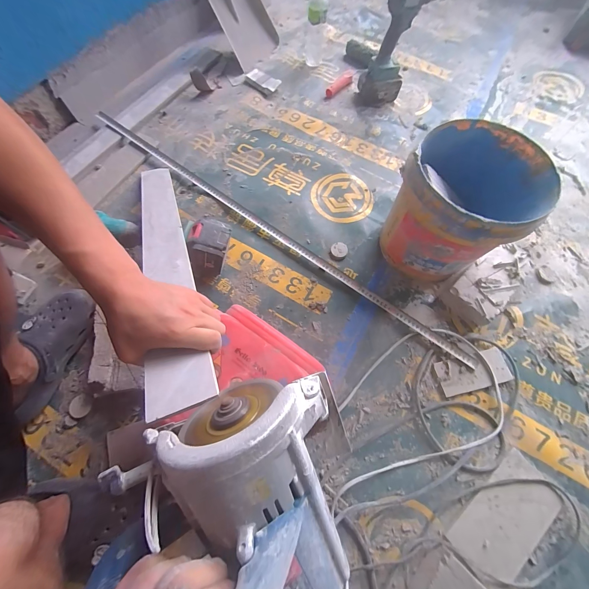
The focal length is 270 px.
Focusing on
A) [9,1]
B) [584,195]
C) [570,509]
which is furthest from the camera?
[584,195]

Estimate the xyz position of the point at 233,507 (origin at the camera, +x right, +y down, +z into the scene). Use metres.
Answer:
(-0.040, 0.142, 0.178)

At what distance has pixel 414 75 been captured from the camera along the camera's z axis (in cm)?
92.7

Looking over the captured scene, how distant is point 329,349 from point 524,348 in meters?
0.422

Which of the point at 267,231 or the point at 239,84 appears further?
the point at 239,84

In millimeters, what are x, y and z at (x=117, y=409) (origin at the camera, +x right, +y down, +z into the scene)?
(-340, 219, 511)

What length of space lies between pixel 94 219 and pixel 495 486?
734mm

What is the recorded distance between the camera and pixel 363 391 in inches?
21.12

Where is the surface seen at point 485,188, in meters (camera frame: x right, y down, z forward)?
(0.389, -0.215, 0.542)

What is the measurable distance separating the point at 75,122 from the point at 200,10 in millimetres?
572

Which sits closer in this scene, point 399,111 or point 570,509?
point 570,509

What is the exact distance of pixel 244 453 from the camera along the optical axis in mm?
174

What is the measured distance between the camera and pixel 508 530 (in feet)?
1.464

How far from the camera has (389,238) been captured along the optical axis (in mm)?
596

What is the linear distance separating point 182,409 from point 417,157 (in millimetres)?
510

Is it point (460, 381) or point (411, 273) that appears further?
point (411, 273)

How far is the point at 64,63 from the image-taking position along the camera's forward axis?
2.264 ft

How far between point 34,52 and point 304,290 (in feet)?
2.867

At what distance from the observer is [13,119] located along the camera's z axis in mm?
241

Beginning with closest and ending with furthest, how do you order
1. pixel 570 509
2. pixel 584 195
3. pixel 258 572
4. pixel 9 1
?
pixel 258 572 < pixel 570 509 < pixel 9 1 < pixel 584 195

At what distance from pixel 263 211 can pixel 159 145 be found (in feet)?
1.190

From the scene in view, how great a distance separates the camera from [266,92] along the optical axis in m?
0.848

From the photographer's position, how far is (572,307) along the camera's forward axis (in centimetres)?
61.1
